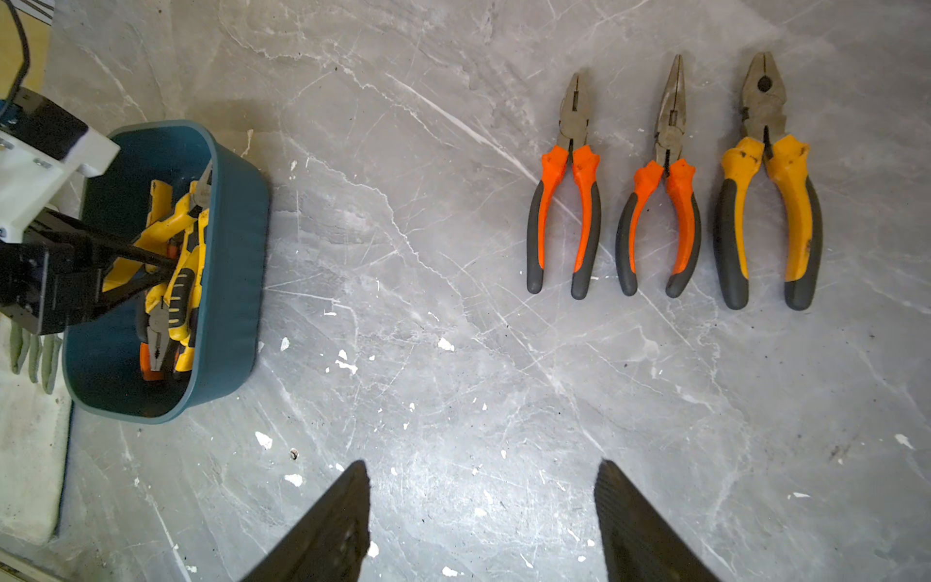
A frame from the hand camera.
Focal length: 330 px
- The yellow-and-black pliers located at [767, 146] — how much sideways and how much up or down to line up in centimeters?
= right: 20.3; up: 7.1
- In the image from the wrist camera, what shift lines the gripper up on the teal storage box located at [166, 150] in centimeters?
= left: 30.7; up: 6.1
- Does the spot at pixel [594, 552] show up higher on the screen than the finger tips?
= no
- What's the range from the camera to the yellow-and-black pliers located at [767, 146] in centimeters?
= 22.9
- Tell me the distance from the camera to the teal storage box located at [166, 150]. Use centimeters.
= 32.2
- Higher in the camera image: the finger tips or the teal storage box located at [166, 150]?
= the teal storage box located at [166, 150]
